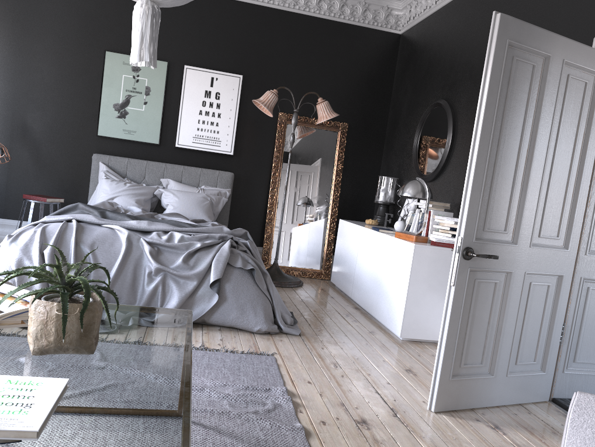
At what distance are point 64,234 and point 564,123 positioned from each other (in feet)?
12.4

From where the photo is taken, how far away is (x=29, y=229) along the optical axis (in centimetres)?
434

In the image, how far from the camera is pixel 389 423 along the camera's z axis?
2.90 metres

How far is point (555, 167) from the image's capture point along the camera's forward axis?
131 inches

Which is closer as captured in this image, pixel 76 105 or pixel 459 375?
pixel 459 375

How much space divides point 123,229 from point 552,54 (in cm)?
339

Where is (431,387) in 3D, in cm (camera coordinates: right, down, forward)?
(82, 100, 313)

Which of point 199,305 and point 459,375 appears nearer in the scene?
point 459,375

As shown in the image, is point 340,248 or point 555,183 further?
point 340,248

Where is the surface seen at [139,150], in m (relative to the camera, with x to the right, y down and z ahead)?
(-2.06, -0.95, 6.78)

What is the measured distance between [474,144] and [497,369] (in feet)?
4.76

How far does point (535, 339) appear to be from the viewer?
347cm

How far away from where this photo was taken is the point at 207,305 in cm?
420

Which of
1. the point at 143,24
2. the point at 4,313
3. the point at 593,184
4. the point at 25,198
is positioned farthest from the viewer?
the point at 25,198

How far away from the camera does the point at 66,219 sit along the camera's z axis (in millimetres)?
4439

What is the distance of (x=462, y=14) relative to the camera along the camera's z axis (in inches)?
220

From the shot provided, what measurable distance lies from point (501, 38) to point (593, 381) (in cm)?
248

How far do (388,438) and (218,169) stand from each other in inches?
194

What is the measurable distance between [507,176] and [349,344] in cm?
191

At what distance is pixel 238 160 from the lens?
7043 millimetres

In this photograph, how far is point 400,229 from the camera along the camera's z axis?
18.6ft

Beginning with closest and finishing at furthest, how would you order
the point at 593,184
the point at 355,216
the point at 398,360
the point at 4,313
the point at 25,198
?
the point at 4,313, the point at 593,184, the point at 398,360, the point at 25,198, the point at 355,216

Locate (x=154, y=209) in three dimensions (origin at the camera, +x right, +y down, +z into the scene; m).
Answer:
(-1.85, -0.18, 6.72)
